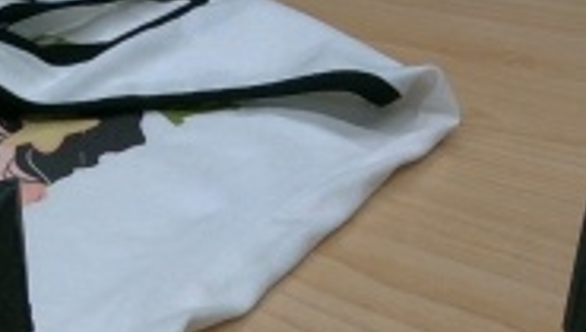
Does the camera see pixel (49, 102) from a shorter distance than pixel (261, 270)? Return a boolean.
false
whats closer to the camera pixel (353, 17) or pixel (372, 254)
pixel (372, 254)
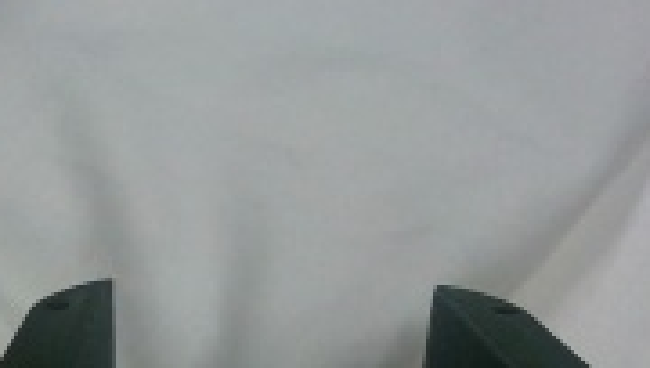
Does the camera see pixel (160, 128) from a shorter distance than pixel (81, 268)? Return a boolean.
false
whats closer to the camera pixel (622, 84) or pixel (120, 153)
pixel (120, 153)
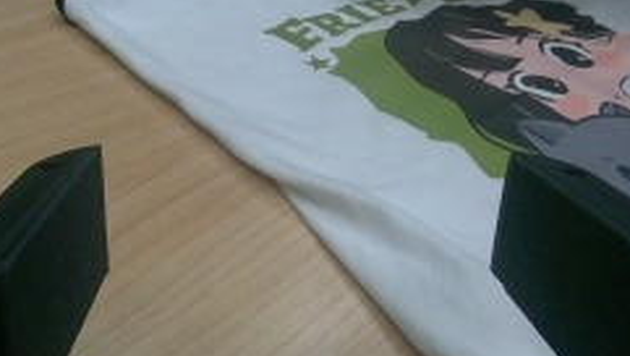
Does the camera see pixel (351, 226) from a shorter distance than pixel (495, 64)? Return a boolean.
true
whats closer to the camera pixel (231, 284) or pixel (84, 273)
pixel (84, 273)
